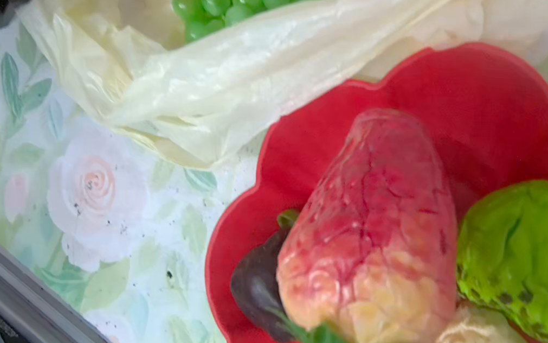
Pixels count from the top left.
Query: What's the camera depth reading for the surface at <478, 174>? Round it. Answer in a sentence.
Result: The distance from the camera to the surface at <478, 174> is 20 cm.
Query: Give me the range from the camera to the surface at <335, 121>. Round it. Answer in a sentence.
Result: The surface at <335, 121> is at a depth of 21 cm.
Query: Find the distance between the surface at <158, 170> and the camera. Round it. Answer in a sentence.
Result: The surface at <158, 170> is at a depth of 32 cm.
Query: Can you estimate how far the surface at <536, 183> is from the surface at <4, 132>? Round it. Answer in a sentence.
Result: The estimated distance from the surface at <536, 183> to the surface at <4, 132> is 46 cm.
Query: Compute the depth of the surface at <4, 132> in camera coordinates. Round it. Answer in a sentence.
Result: The surface at <4, 132> appears at a camera distance of 41 cm.
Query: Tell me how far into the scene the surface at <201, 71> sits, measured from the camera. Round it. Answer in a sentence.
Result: The distance between the lens and the surface at <201, 71> is 21 cm.
